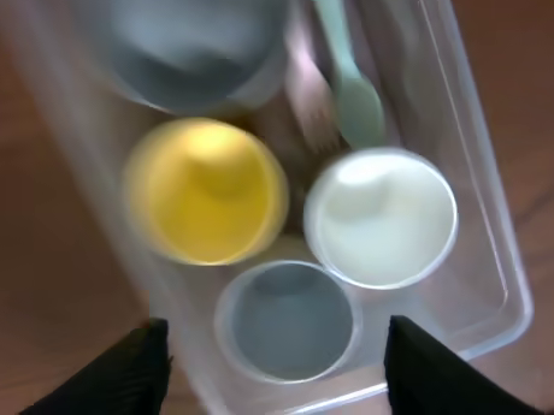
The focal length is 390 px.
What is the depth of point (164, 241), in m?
0.223
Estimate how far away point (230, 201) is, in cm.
24.7
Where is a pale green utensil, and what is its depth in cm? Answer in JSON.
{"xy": [343, 54], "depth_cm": 28.6}
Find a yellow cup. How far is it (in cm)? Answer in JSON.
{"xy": [205, 193], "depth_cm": 24.5}
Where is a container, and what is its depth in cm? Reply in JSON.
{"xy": [478, 211], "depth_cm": 30.8}
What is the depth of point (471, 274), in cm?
31.8
